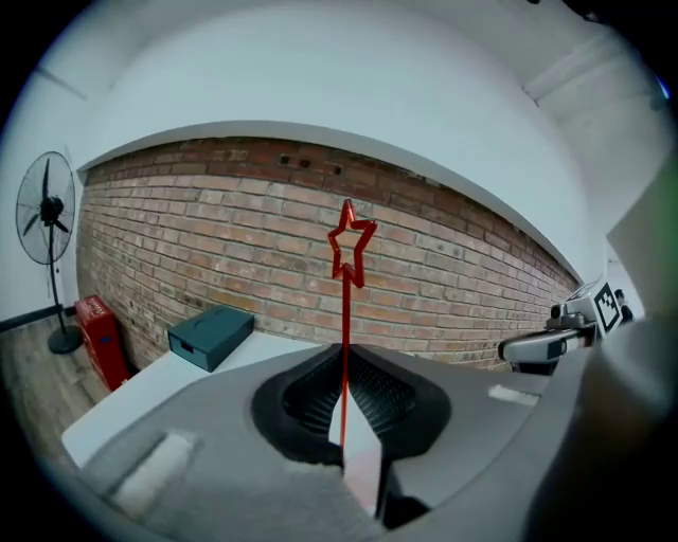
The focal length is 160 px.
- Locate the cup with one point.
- I'd need a view that shows the cup, and this one doesn't.
